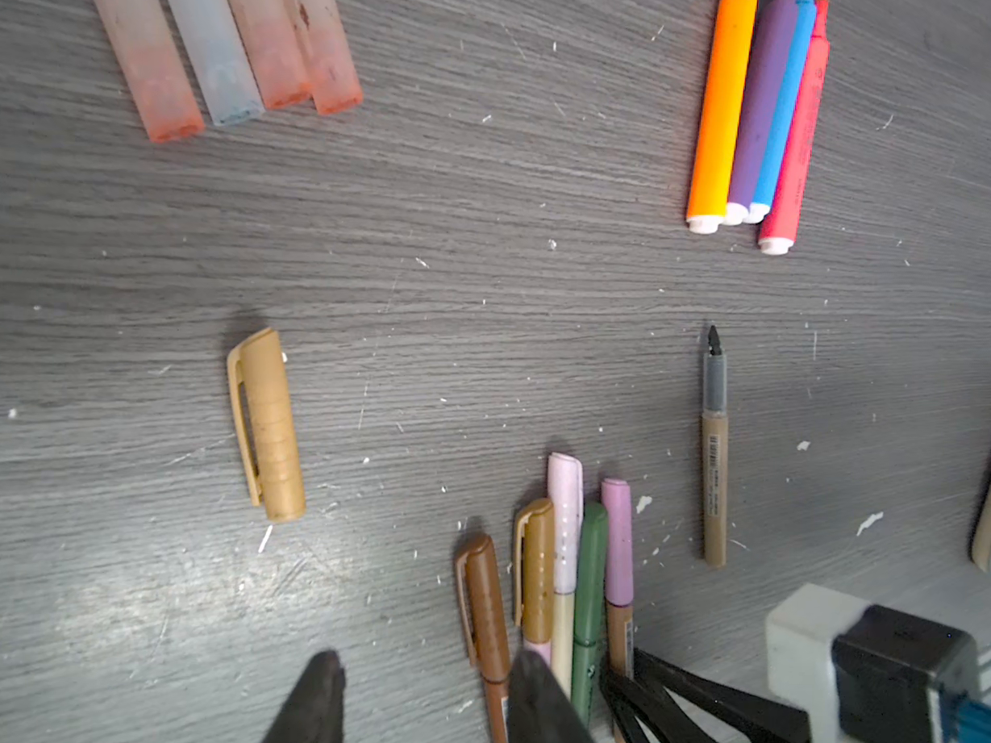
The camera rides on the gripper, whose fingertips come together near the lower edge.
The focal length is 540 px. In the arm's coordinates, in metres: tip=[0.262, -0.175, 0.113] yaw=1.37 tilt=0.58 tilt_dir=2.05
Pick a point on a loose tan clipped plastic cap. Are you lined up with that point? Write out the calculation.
Loose tan clipped plastic cap: at (270, 426)
Where the gripper would land: (286, 518)
Offset right in the image: about -0.004 m
Offset up in the image: about 0.029 m
Image right, in the arm's axes = (cos(yaw), sin(yaw)) = (cos(1.37), sin(1.37)) = (0.199, 0.980)
Image up, in the arm's axes = (-sin(yaw), cos(yaw)) = (-0.980, 0.199)
Move = offset right * image right + offset up * image up = -0.004 * (0.199, 0.980) + 0.029 * (-0.980, 0.199) = (-0.029, 0.002) m
New position = tip + move = (0.262, -0.175) + (-0.029, 0.002) = (0.233, -0.173) m
Length of the move = sqrt((-0.029)^2 + 0.002^2) = 0.029 m
Lined up (within 0.02 m)? 0.029 >= 0.02, so no
